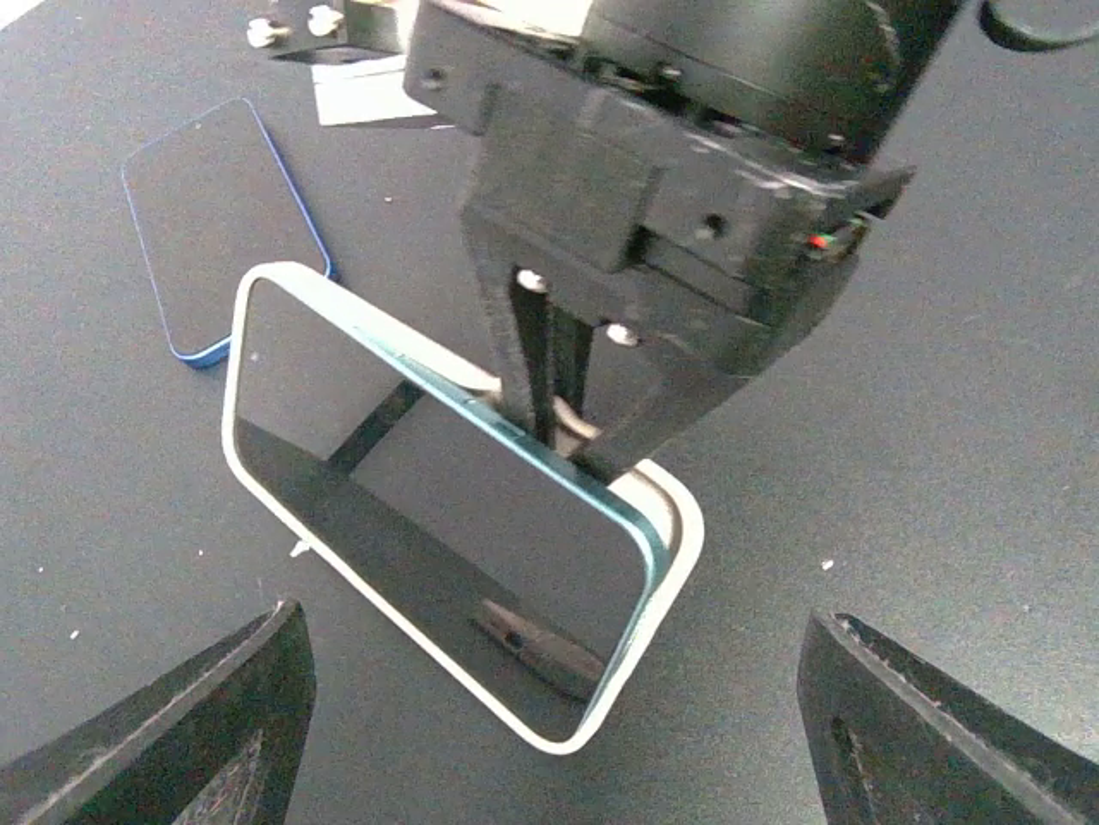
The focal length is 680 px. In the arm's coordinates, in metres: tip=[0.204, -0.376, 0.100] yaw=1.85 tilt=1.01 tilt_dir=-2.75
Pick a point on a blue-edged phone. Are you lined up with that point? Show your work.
Blue-edged phone: pixel (215, 201)
Going straight down, the gripper lands at: (621, 729)
Gap right in the image ≈ -0.171 m
Gap up in the image ≈ 0.214 m
Image right, in the arm's axes = (cos(yaw), sin(yaw)) = (cos(1.85), sin(1.85)) = (-0.276, 0.961)
Image up, in the arm's axes = (-sin(yaw), cos(yaw)) = (-0.961, -0.276)
Move = gap right * image right + gap up * image up = -0.171 * (-0.276, 0.961) + 0.214 * (-0.961, -0.276) = (-0.158, -0.223) m
Goal = tip + move = (0.204, -0.376) + (-0.158, -0.223) = (0.046, -0.599) m
Distance to move = sqrt((-0.158)^2 + (-0.223)^2) = 0.273 m
Lined up (within 0.02 m)? 0.273 >= 0.02, so no
